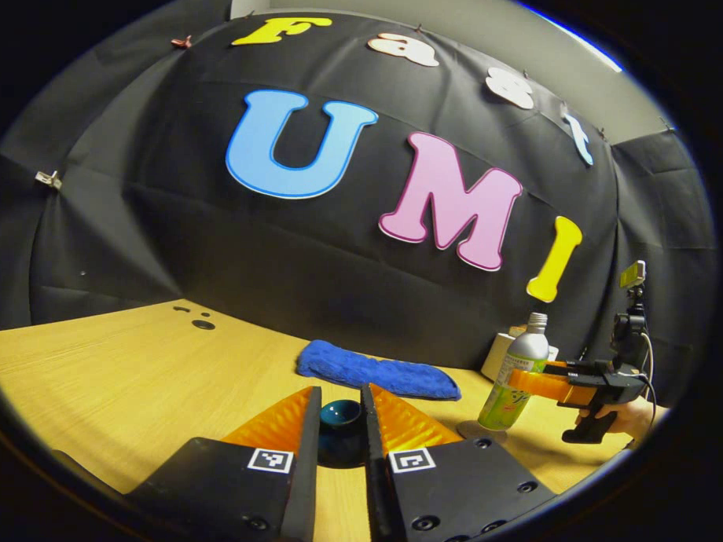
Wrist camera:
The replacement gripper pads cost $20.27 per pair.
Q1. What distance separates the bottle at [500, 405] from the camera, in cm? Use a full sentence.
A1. The distance between the lens and the bottle at [500, 405] is 25.3 centimeters.

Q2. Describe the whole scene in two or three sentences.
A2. A gripper with orange fingers and black-and-white markers reaches over a light wooden table, with a dark round object between its fingers. A folded blue cloth lies on the table, and on the right a hand holds another orange-and-black gripper next to a bottle. Behind the table, large colourful letters hang on a black backdrop.

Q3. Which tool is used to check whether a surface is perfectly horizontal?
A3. A spirit level

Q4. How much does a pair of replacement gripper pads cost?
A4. $20.27 per pair

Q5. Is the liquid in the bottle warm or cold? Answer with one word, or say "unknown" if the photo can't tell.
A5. Unknown

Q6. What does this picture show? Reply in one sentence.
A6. A fisheye view from a gripper with orange fingers shows a wooden table with a blue cloth and a bottle, in front of a black backdrop with colourful letters.

